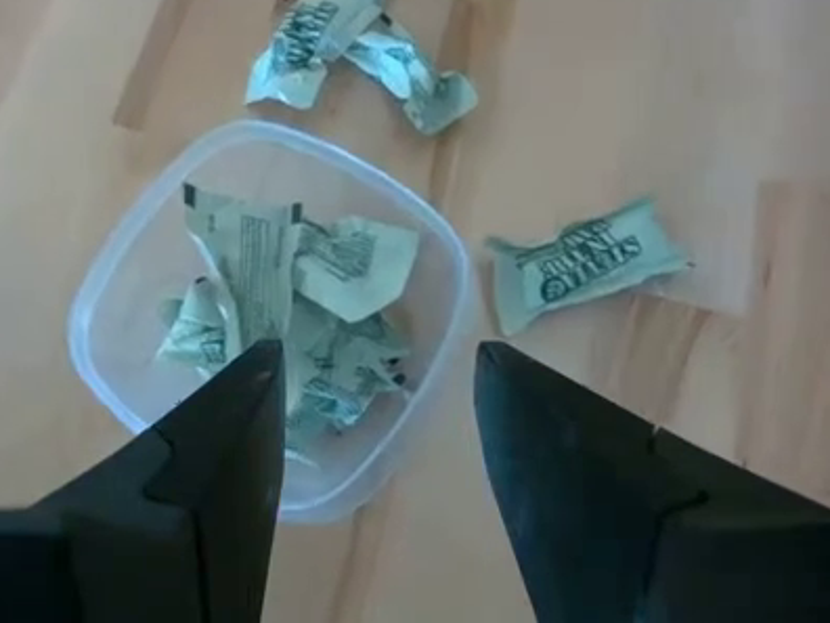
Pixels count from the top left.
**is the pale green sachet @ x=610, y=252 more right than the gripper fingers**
yes

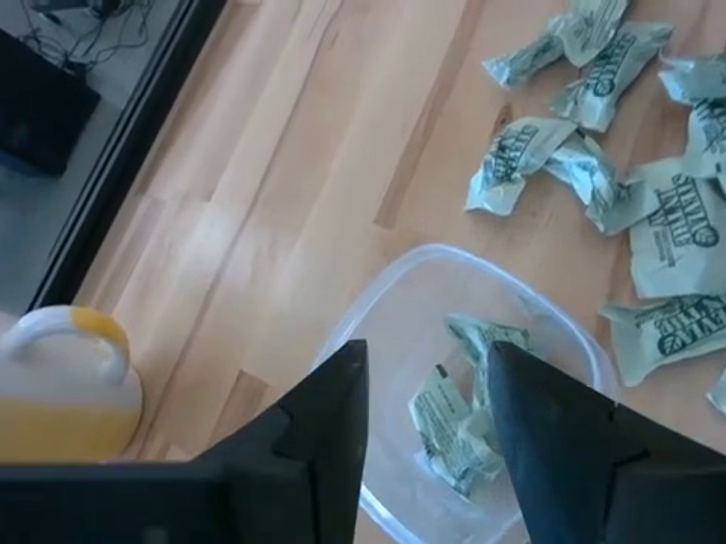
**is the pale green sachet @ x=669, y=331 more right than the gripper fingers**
yes

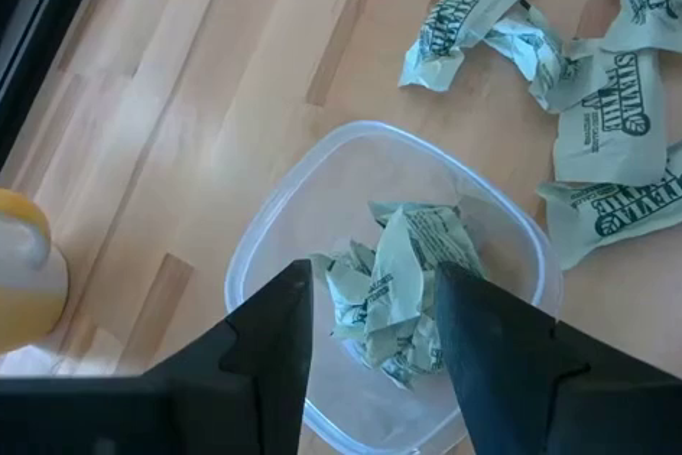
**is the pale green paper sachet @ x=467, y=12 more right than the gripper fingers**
yes

